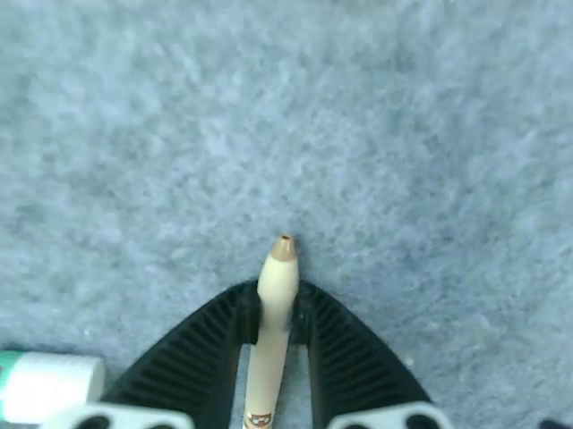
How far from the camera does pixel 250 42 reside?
85mm

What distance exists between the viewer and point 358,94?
3.64 inches

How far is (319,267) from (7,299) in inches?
3.53

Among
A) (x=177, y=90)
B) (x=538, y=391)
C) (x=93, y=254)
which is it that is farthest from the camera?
(x=538, y=391)

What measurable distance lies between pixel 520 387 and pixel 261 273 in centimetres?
11.4

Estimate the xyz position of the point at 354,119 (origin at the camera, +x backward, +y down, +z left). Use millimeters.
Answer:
(-96, -23, -14)

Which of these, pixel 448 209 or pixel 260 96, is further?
pixel 448 209

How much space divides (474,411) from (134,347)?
0.13 meters

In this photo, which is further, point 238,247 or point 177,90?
point 238,247

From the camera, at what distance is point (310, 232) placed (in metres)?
0.11

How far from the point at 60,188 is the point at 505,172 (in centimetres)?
11.3

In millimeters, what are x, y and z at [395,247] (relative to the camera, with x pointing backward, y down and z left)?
(-117, 9, -29)

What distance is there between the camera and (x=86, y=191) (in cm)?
10.0

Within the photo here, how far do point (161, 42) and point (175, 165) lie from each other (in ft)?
0.09

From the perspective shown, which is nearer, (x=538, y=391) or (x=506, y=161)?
(x=506, y=161)

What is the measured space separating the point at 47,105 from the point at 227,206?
46mm

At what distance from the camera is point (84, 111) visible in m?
0.09

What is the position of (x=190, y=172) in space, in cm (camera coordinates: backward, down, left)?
(-9.9, -1.1, 2.6)

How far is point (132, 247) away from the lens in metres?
0.11

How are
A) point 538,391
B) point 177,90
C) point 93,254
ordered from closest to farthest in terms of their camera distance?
point 177,90 → point 93,254 → point 538,391

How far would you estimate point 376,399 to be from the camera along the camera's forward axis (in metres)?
0.08

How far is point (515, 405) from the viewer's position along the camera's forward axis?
0.516 ft

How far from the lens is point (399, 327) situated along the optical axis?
13.4 cm
